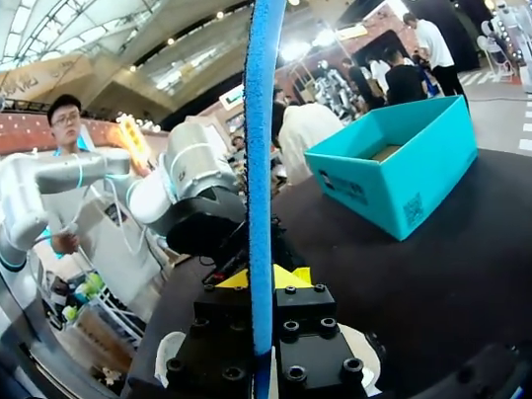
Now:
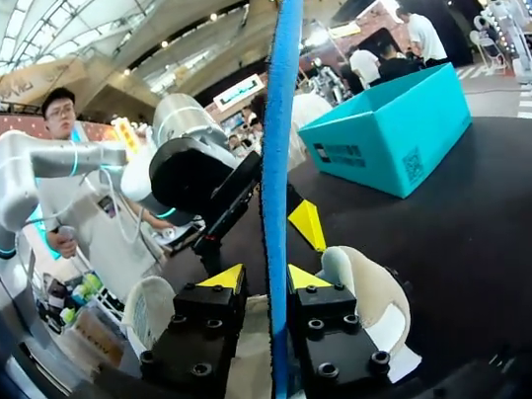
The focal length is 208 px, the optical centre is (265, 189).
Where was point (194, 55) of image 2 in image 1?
[201, 53]
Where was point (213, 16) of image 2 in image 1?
[220, 14]
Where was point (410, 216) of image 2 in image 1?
[403, 261]
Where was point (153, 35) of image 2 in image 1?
[159, 32]
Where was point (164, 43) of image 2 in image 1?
[170, 41]
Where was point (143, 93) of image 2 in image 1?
[149, 90]
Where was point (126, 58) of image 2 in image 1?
[132, 55]
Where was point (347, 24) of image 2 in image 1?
[354, 25]
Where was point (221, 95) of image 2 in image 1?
[227, 94]
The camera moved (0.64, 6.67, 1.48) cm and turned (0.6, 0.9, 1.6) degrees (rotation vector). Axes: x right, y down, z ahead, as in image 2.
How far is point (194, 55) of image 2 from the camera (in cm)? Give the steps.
Same point in image 1: (201, 53)
Lens distortion: too large to triangulate
Estimated depth ≈ 519.0 cm
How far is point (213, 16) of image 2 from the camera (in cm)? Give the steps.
Same point in image 1: (220, 14)
Lens distortion: too large to triangulate
Estimated depth ≈ 439.8 cm
